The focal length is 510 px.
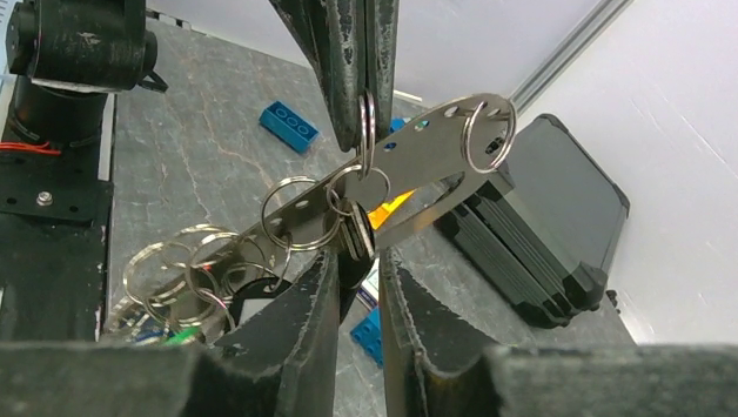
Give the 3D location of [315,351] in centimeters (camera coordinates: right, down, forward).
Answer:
(-0.8, 2.2, 7.9)

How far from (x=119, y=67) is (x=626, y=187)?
29.86 inches

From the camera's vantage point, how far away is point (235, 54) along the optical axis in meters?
0.649

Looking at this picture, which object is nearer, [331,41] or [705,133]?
[331,41]

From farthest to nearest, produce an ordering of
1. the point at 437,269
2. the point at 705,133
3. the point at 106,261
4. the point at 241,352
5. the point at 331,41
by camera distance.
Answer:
the point at 705,133, the point at 437,269, the point at 106,261, the point at 331,41, the point at 241,352

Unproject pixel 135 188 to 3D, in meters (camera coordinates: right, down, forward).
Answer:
(-0.203, -0.017, 0.439)

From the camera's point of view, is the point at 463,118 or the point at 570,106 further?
the point at 570,106

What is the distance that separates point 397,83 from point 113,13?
0.609m

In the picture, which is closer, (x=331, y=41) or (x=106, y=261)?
(x=331, y=41)

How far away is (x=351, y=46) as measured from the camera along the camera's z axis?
0.403 feet

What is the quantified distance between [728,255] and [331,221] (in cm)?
74.7

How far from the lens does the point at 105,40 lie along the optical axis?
33.7cm

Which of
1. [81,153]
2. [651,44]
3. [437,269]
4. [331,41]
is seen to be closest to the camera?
[331,41]

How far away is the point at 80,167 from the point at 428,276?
0.364 meters

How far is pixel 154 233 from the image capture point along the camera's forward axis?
1.384 ft

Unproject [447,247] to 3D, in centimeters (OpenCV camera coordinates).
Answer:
(9.7, 4.8, 63.4)

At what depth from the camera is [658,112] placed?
2.605 feet

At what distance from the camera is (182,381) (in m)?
0.033

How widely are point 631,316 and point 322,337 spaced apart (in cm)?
81.1

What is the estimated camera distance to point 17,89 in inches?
15.18

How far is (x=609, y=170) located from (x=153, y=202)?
2.361 feet

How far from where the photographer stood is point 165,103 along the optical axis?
52.4 centimetres

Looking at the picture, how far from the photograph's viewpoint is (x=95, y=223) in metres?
0.396
